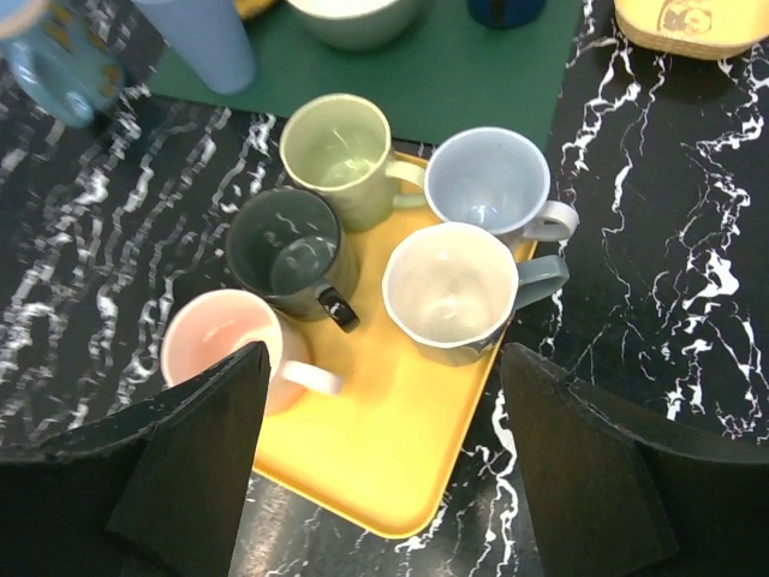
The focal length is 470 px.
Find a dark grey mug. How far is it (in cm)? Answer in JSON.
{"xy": [290, 251], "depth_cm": 41.6}
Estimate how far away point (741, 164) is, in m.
0.407
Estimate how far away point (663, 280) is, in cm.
38.6
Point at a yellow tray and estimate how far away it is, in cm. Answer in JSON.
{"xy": [695, 29], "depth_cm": 45.3}
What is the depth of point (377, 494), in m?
0.364
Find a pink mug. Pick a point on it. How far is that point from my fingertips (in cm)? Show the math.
Where the fingertips would meet: at (383, 355), depth ~ 14.9 cm
Pink mug: at (225, 319), depth ~ 35.2 cm
Ahead = object depth - fingertip depth = 35.2 - 14.9 = 20.3 cm
Right of the fingertips ~ -12.1 cm
Down from the fingertips ~ 0.0 cm
Straight-line distance = sqrt(ahead**2 + right**2 + down**2) = sqrt(20.3**2 + (-12.1)**2 + 0.0**2) = 23.6 cm
